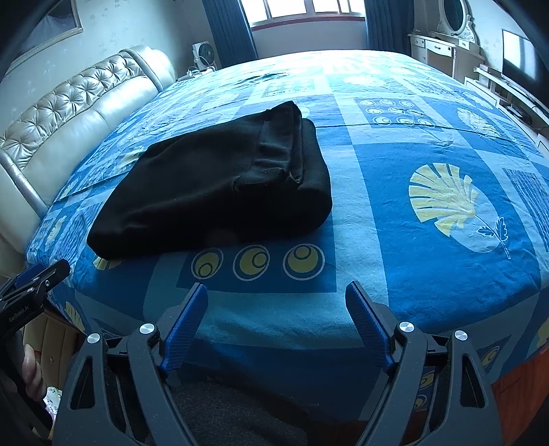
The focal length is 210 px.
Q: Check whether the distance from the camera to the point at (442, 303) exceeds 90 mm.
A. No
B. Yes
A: B. Yes
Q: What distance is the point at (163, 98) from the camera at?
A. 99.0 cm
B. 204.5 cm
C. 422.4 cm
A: A. 99.0 cm
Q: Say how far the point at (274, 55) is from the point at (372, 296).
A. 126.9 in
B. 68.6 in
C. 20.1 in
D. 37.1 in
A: A. 126.9 in
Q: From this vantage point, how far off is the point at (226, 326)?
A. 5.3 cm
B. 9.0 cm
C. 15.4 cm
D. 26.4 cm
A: C. 15.4 cm
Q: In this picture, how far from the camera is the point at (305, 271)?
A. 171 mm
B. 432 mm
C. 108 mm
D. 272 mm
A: A. 171 mm
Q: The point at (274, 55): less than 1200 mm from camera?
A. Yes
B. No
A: B. No
